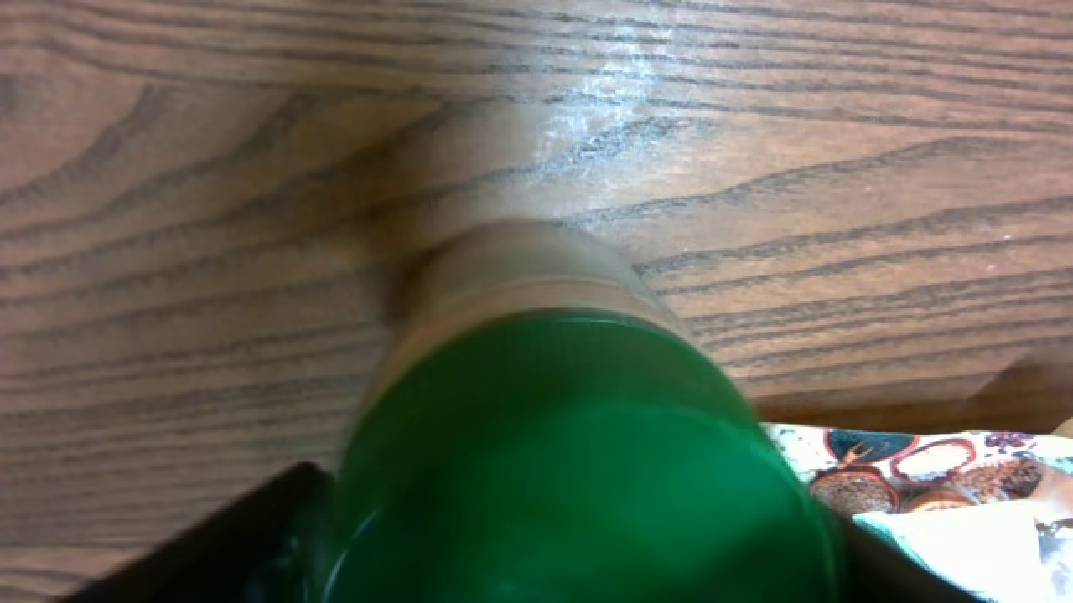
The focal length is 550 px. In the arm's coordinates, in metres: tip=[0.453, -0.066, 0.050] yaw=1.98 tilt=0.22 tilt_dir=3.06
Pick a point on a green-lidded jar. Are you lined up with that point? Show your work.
Green-lidded jar: at (564, 471)
Going straight down, the gripper lands at: (514, 374)
Gap right in the image ~ 0.001 m
Gap up in the image ~ 0.025 m, after correcting for the viewing angle (in raw pixels, the point is below the landing spot)
Image right, in the arm's axes = (cos(yaw), sin(yaw)) = (cos(1.98), sin(1.98)) = (-0.398, 0.917)
Image up, in the arm's axes = (-sin(yaw), cos(yaw)) = (-0.917, -0.398)
Move = gap right * image right + gap up * image up = 0.001 * (-0.398, 0.917) + 0.025 * (-0.917, -0.398) = (-0.023, -0.009) m
New position = tip + move = (0.453, -0.066) + (-0.023, -0.009) = (0.430, -0.075) m
Length of the move = sqrt((-0.023)**2 + (-0.009)**2) = 0.025 m
Lined up (within 0.02 m)? 0.025 >= 0.02, so no
